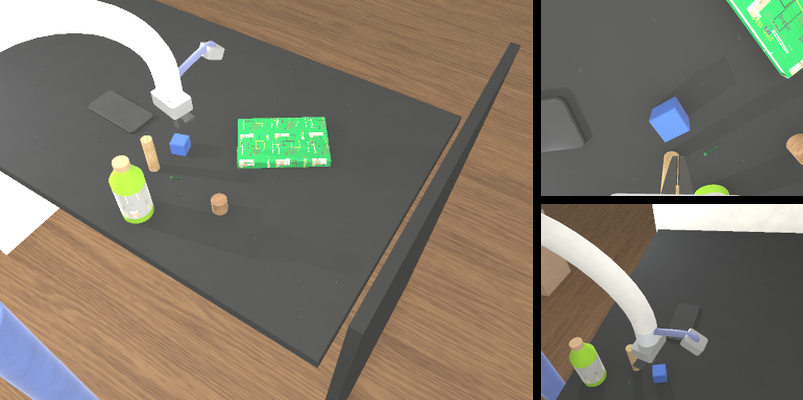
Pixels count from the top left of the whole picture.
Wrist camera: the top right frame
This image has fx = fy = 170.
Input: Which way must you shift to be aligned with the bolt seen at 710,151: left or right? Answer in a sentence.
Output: With the gripper as reference, the bolt seen at 710,151 sits to the right.
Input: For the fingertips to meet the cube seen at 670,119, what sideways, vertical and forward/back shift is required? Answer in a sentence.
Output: The fingertips will meet the cube seen at 670,119 after a gripper-frame move of 0.9 cm left, 1.1 cm up and 4.6 cm forward.
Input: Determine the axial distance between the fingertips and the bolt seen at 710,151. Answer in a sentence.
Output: The axial distance from the jaws to the bolt seen at 710,151 is 7.7 cm.
